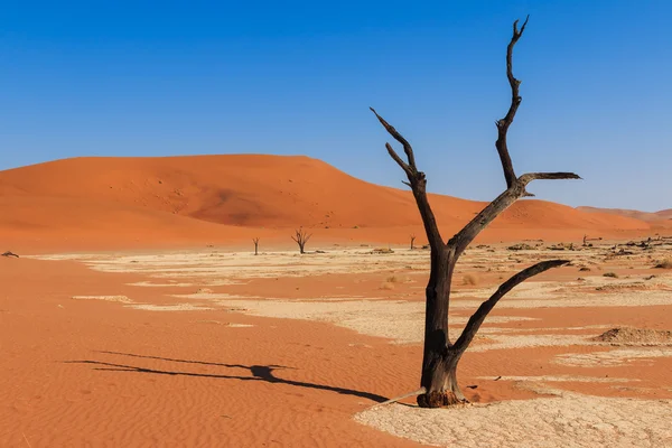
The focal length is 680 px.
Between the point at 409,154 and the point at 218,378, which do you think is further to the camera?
the point at 218,378

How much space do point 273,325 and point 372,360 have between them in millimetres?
5566

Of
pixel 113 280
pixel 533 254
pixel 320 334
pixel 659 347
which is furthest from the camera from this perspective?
pixel 533 254

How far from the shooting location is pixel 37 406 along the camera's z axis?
8688 mm

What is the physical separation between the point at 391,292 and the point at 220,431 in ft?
66.0

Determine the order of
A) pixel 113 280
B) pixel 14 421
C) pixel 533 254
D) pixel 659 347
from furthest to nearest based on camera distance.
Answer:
1. pixel 533 254
2. pixel 113 280
3. pixel 659 347
4. pixel 14 421

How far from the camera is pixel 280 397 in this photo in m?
9.60

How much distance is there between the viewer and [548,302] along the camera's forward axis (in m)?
22.6

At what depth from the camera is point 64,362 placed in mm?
11508

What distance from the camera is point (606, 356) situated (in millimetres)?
12875

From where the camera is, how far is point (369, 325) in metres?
18.1

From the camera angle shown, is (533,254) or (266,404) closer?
(266,404)

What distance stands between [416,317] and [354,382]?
8.80 m

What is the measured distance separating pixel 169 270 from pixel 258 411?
36232mm

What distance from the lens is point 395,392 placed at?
406 inches

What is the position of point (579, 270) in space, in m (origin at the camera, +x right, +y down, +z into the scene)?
(12.91, 2.46, 36.16)

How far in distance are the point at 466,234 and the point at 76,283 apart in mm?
26727

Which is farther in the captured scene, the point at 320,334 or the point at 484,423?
the point at 320,334

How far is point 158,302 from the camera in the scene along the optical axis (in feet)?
78.7

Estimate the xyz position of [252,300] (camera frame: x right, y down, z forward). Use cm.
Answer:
(-312, 287, 2550)

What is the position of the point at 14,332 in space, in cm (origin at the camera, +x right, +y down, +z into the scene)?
(-674, 226, 1427)

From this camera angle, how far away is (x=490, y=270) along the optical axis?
125 ft

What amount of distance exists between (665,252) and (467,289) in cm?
2991
